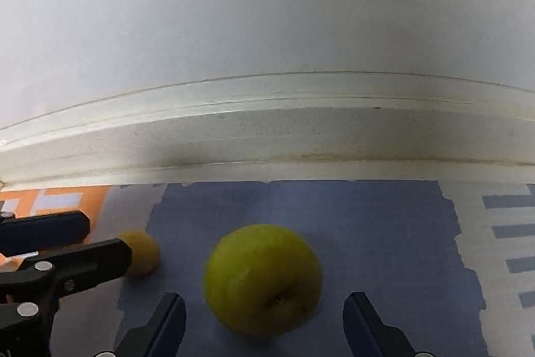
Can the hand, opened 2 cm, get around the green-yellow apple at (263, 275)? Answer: No
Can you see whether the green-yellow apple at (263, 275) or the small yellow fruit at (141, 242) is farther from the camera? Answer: The small yellow fruit
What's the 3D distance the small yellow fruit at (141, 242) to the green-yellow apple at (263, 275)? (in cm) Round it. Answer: 8 cm
